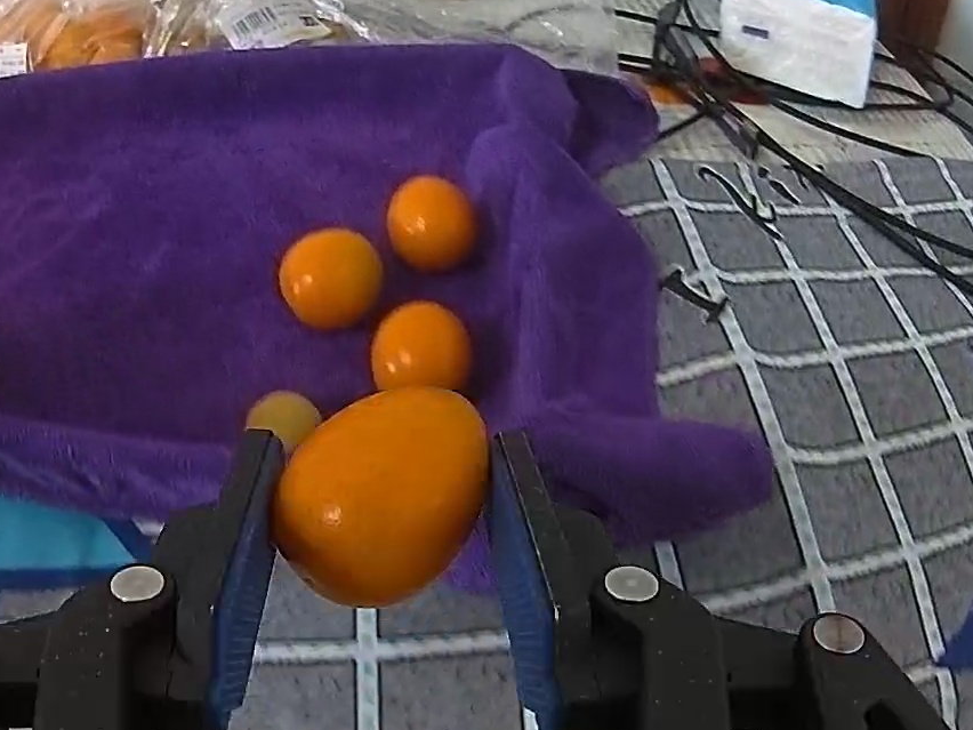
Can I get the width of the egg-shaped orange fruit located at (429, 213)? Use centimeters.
3.1 centimeters
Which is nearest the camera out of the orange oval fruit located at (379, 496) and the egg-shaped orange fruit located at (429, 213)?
The orange oval fruit
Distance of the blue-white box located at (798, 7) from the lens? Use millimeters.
299 millimeters
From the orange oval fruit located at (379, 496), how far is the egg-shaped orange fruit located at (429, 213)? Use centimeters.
15.1 centimeters
